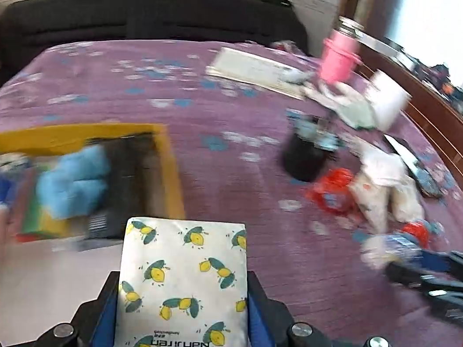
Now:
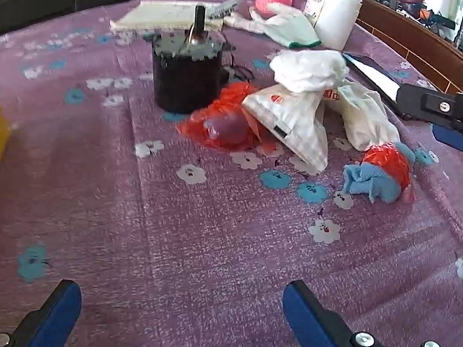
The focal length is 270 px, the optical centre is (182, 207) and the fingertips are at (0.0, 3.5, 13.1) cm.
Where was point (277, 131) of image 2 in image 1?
[362, 207]
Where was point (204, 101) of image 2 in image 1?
[315, 173]
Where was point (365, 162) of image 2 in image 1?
[404, 231]
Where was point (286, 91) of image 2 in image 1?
[371, 182]
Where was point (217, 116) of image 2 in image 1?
[334, 193]
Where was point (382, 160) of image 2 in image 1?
[415, 233]
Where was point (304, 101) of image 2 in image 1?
[380, 191]
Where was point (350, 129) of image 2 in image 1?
[395, 207]
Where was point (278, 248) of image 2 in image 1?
[367, 277]
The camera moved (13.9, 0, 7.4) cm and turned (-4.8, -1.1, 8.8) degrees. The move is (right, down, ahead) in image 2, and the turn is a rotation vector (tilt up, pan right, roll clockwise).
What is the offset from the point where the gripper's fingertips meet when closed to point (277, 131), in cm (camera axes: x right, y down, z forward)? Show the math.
Match in image 1: (362, 207)
Lens distortion: too large to triangulate
Depth by eye ≈ 17.3 cm
Right of the camera ≈ 6.6 cm
Down from the camera ≈ -5.2 cm
From the fingertips = (right, down, depth) - fingertips = (6.6, -5.2, 17.3) - (0.0, 3.5, 13.1) = (6.6, -8.7, 4.2) cm
Would the fingertips close on that exact spot? no
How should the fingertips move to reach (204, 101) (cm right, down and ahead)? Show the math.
Match in image 1: (315, 173)
Lens distortion: too large to triangulate
Depth by eye ≈ 21.1 cm
Right of the camera ≈ 1.8 cm
Down from the camera ≈ -8.8 cm
From the fingertips = (right, down, depth) - fingertips = (1.8, -8.8, 21.1) - (0.0, 3.5, 13.1) = (1.8, -12.3, 8.0) cm
Would the fingertips close on that exact spot? no
